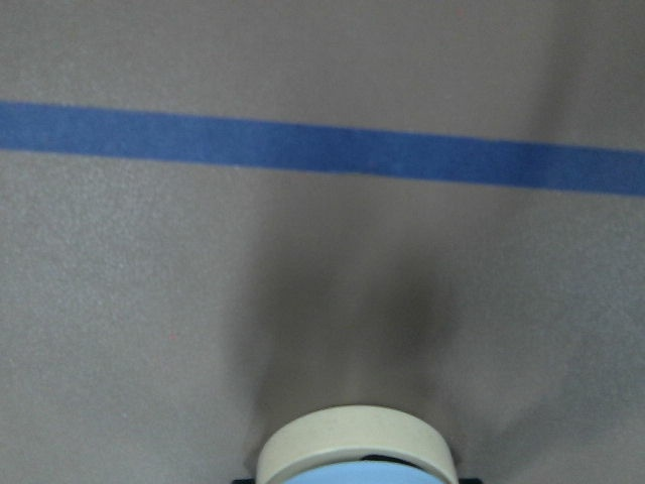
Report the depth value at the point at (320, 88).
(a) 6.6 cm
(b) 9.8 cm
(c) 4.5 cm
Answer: (b) 9.8 cm
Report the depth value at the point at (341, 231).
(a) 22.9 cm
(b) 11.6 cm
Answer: (b) 11.6 cm
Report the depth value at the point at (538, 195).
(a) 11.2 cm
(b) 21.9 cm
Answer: (a) 11.2 cm
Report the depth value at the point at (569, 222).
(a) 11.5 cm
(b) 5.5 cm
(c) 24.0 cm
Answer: (a) 11.5 cm
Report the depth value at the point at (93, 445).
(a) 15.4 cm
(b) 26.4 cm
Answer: (a) 15.4 cm
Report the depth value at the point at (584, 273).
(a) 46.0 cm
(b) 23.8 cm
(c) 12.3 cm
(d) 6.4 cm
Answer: (c) 12.3 cm
